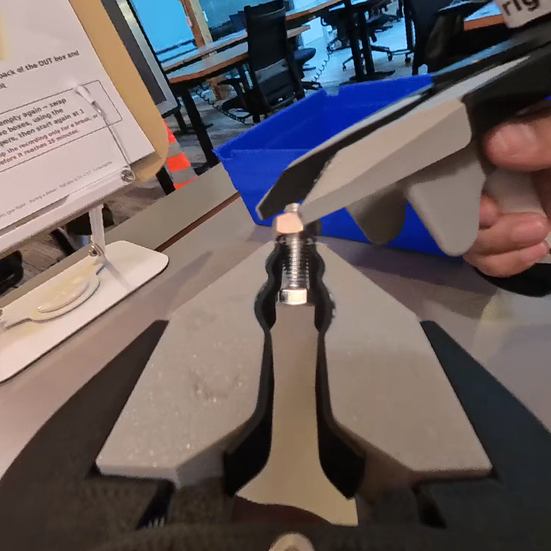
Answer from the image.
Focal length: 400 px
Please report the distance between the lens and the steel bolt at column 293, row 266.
approx. 13.5 centimeters
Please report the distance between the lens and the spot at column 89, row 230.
approx. 228.4 centimeters
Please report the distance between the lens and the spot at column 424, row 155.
approx. 13.1 centimeters
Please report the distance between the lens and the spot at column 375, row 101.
approx. 51.2 centimeters
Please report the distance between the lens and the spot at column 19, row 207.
approx. 35.9 centimeters
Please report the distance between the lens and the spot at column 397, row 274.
approx. 34.1 centimeters
